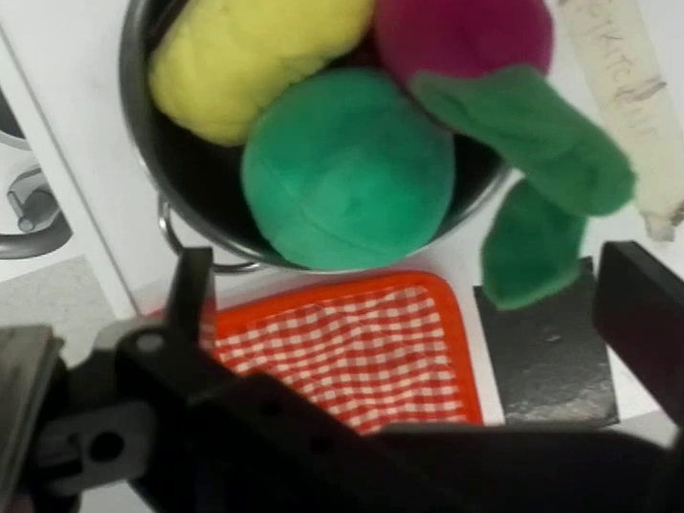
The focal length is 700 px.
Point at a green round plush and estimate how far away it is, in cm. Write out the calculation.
Position in the image: (349, 168)
Edges: (270, 105), (422, 246)
Apparent size = √((422 − 270)² + (246 − 105)²) = 207 px
Physical size ≈ 5.9 cm
Depth = focal length × physical size / apparent size = 700 × 5.9 / 207 = 20.0 cm
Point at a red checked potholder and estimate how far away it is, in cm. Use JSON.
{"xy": [341, 351], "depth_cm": 28.6}
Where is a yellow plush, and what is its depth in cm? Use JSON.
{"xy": [283, 7], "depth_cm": 18.8}
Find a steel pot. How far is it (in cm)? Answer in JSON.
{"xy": [137, 45], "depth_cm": 20.1}
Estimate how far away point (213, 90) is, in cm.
20.7
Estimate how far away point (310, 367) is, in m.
0.29
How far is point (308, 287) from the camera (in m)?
0.28
